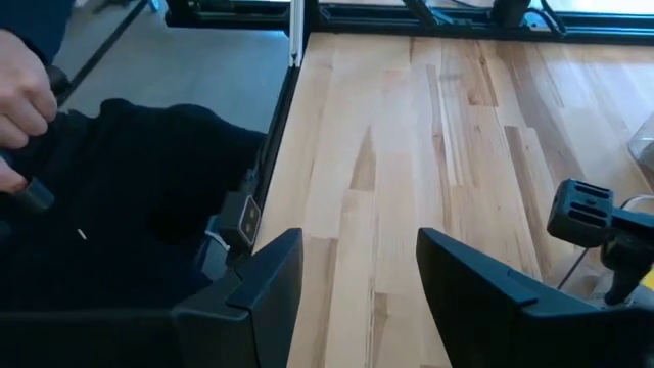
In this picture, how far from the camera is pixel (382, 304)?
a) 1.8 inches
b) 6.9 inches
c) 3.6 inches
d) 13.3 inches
d) 13.3 inches
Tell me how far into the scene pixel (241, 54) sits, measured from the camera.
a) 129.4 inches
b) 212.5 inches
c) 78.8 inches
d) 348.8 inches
c) 78.8 inches
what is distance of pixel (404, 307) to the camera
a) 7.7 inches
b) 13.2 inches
b) 13.2 inches
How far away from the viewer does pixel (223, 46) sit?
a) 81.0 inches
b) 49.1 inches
a) 81.0 inches
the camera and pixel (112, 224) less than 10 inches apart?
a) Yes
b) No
b) No
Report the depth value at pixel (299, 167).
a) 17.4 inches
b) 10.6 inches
a) 17.4 inches
